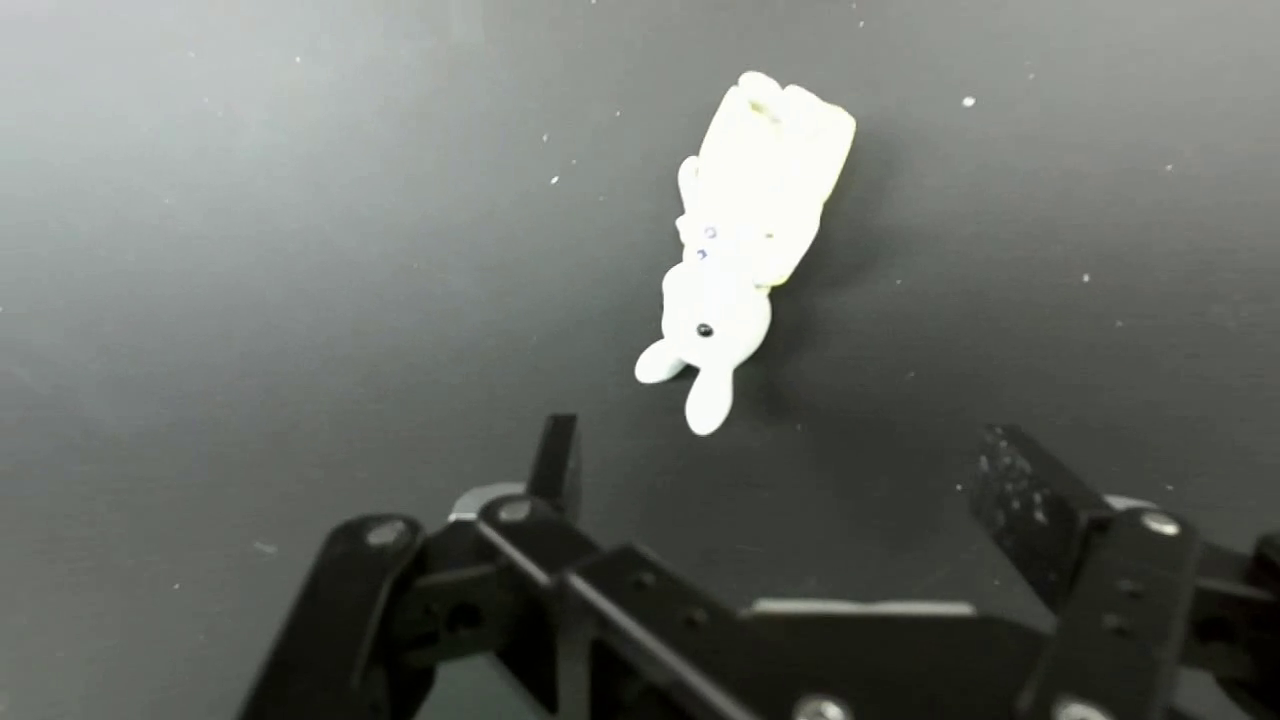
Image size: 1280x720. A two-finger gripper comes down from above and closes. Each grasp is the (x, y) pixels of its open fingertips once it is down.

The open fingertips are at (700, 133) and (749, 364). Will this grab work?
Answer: No

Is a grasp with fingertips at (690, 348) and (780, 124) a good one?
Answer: No

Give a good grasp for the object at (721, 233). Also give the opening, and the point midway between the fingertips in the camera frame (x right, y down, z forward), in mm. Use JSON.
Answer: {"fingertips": [[639, 226], [819, 301]], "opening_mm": 58, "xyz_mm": [25, -30, 218]}

